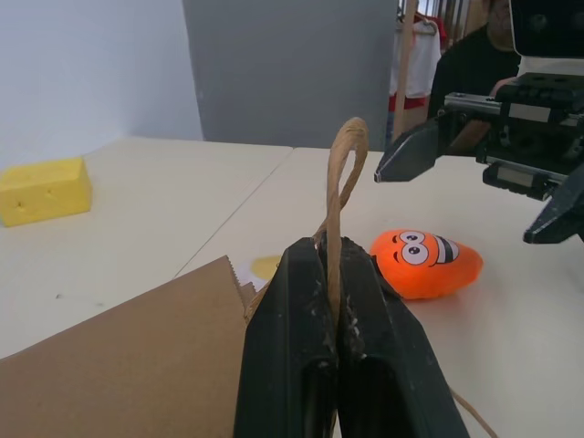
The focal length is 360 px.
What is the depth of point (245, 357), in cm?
6.1
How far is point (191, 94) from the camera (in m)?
0.956
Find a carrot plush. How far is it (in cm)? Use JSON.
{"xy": [426, 263], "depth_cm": 28.7}
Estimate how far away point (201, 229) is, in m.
0.426
